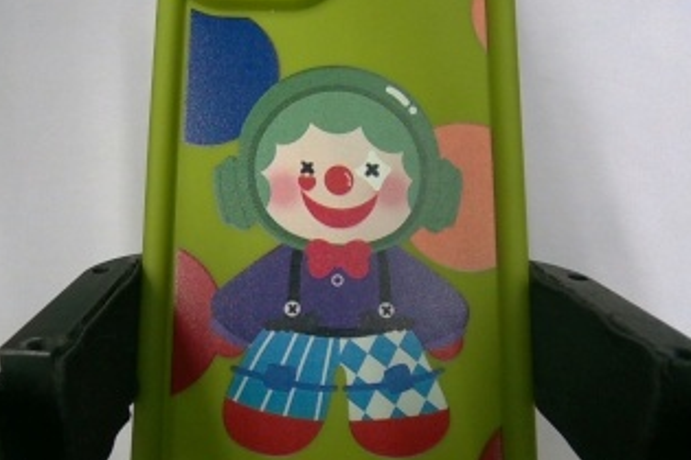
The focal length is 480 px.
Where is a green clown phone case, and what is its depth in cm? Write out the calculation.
Position in the image: (336, 395)
Edge pixels: (143, 247), (525, 247)
Size in the image = 525 - 143 = 382 px
Real size ≈ 6.7 cm
Distance = focal length * real size / size in the image = 480 * 6.7 / 382 = 8.4 cm
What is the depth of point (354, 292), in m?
0.083
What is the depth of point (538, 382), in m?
0.080
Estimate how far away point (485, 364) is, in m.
0.081
